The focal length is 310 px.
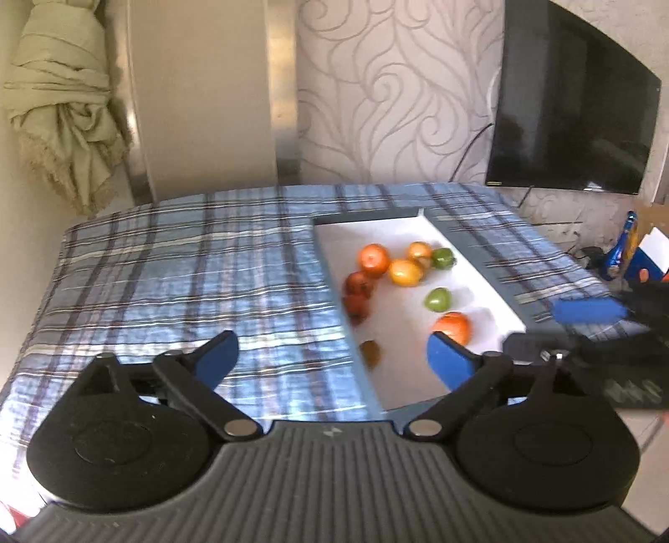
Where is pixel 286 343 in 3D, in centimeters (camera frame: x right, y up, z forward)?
(-4.7, -8.1, 30.1)

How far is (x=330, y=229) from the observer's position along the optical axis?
1.436 ft

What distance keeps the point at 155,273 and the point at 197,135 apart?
1.057 feet

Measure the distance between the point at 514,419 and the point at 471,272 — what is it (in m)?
0.322

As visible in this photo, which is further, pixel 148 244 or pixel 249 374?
pixel 148 244

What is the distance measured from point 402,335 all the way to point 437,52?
637 mm

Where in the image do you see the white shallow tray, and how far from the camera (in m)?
[473,275], 0.348 m

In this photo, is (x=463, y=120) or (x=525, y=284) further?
(x=463, y=120)

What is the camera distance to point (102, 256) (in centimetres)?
42.6

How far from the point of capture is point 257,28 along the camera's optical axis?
45.6 centimetres

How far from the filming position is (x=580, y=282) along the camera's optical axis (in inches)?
14.28

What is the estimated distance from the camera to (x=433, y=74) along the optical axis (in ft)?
1.972

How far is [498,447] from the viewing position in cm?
4.9

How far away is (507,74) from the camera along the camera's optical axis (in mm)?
529

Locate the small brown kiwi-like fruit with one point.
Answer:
(370, 353)

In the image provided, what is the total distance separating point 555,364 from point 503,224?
496 mm

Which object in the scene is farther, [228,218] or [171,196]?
[171,196]

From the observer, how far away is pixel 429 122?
67.1cm

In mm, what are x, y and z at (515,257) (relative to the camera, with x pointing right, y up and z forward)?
(275, 7, 418)
